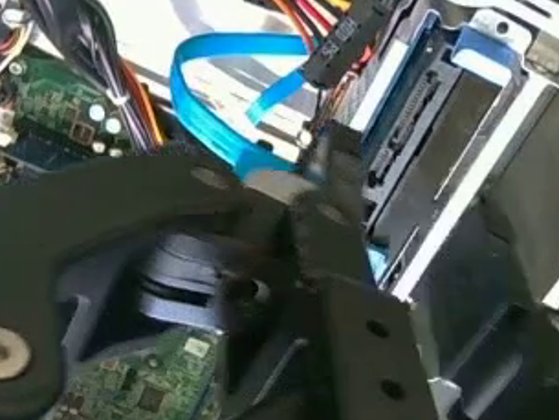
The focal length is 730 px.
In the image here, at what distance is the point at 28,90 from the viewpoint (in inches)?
14.95

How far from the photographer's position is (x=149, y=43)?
38.0 centimetres

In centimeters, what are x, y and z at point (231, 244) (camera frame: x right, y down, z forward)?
(-0.7, 0.5, 10.9)

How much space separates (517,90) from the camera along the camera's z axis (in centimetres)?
21.0

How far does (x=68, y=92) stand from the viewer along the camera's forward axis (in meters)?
0.378

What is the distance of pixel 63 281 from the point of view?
8.7 centimetres

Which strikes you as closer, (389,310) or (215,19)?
(389,310)

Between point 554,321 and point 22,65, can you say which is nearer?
point 554,321

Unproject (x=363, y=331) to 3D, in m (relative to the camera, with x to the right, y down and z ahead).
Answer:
(0.011, 0.015, 0.090)

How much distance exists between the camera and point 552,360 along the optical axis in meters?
0.111

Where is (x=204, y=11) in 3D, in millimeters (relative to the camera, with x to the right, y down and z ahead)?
(-36, -97, 368)

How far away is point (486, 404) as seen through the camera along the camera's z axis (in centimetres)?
11.8

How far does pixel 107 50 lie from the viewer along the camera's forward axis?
30.2cm

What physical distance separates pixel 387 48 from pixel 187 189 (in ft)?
0.420

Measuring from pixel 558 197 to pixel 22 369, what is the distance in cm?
27.6

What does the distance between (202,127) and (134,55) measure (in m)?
0.209

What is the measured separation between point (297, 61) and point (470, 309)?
0.820ft

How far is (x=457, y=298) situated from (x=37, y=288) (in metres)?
0.080

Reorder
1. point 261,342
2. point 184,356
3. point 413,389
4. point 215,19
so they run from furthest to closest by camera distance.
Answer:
1. point 184,356
2. point 215,19
3. point 261,342
4. point 413,389

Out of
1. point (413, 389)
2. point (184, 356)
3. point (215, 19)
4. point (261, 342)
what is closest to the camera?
point (413, 389)

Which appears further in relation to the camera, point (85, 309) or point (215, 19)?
point (215, 19)

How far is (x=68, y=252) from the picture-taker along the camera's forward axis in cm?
8.9
